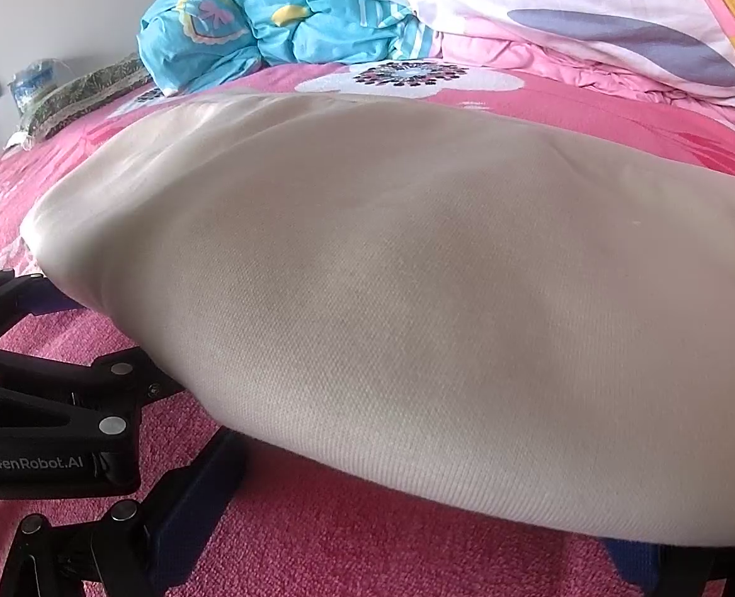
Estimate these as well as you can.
Input: Give me the direct distance from point column 511, row 45 to point column 359, row 5. Use centimetres. Leave out the unit.
Output: 22.8
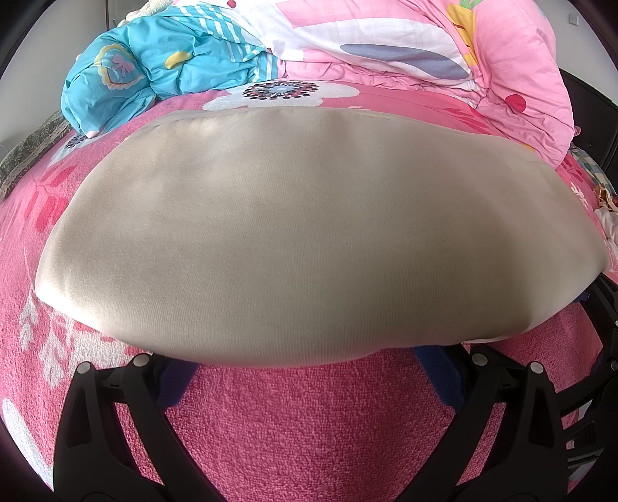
Input: Give me the direct distance from point column 327, row 253 to point column 170, row 328. Use centimetres. Leave out the unit.
Output: 5.4
